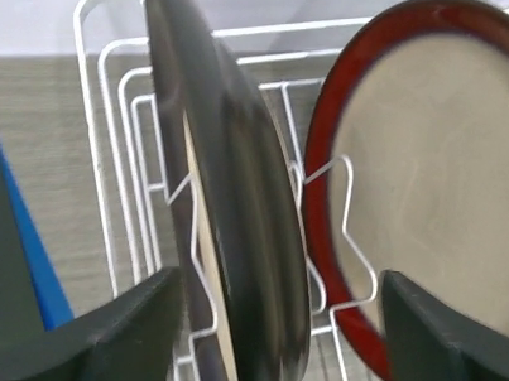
Relative to the dark red rimmed plate at <462, 170>, the dark brown-grey rimmed plate at <241, 270> in camera depth is closer.
In image terms, the vertical direction the dark brown-grey rimmed plate at <241, 270> must move to reach the dark red rimmed plate at <462, 170> is up.
compared to the dark red rimmed plate at <462, 170>, the dark brown-grey rimmed plate at <241, 270> is more to the left in this shot.
